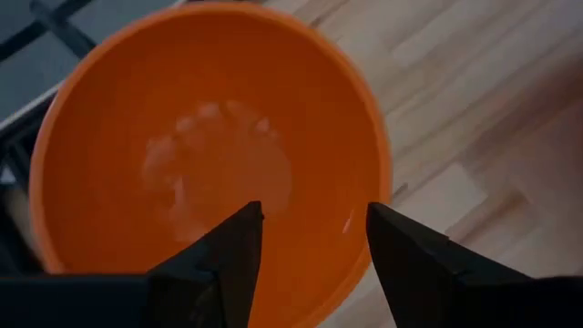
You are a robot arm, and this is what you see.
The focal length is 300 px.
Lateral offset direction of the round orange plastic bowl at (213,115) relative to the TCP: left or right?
left

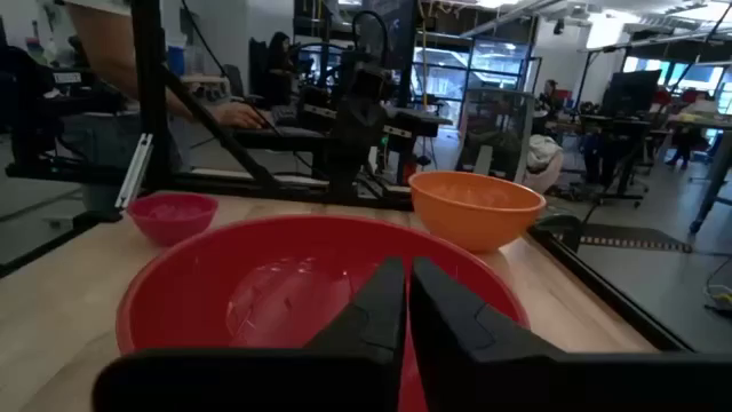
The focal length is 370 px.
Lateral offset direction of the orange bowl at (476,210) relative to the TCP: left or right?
right

